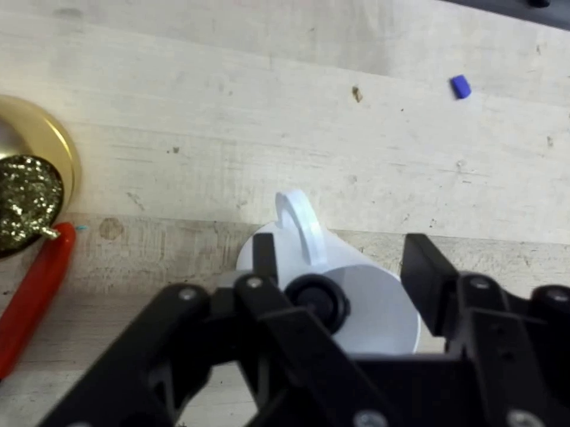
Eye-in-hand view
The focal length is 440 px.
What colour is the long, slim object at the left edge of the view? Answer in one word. Red
How much depth separates the spot at pixel [154, 353] from the spot located at [315, 299] in m? A rough figure will do. Use a full sentence. The difference in camera distance, the spot located at [315, 299] minus the spot at pixel [154, 353], is 0.07 m.
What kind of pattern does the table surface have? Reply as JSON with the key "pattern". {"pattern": "wood grain"}
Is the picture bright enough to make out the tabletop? Yes, the lighting is bright enough to see the pale tabletop clearly.
In this image, which is closer: the spot at pixel [502, 262] or the spot at pixel [350, 370]? Use a full sentence. Out of the spot at pixel [502, 262] and the spot at pixel [350, 370], closest to the camera is the spot at pixel [350, 370].
